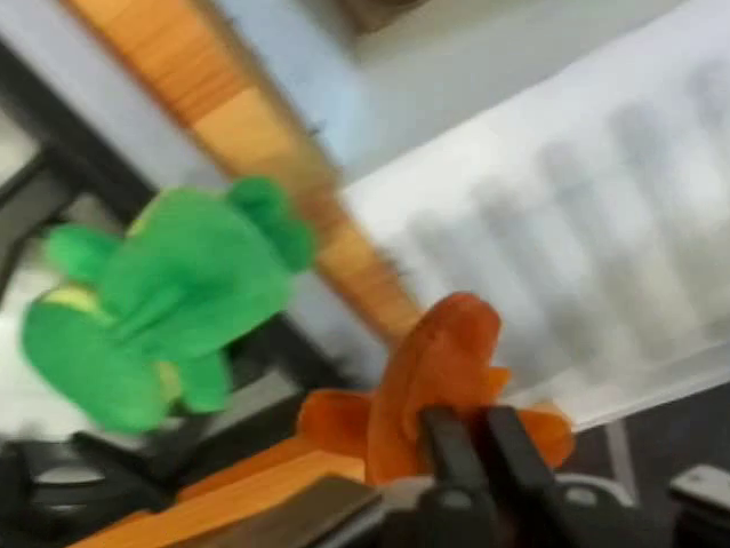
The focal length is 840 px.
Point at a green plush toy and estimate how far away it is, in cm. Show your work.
Location: (177, 287)
Edge pixels: (24, 349), (306, 268)
Apparent size = sqrt((306 - 24)^2 + (349 - 268)^2) = 293 px
Actual size ≈ 6.8 cm
Depth = focal length * actual size / apparent size = 840 * 6.8 / 293 = 19.5 cm
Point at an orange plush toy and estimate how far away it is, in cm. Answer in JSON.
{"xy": [462, 388], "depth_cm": 16.9}
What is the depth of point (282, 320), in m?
0.22
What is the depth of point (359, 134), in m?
0.23
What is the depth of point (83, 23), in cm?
18.5
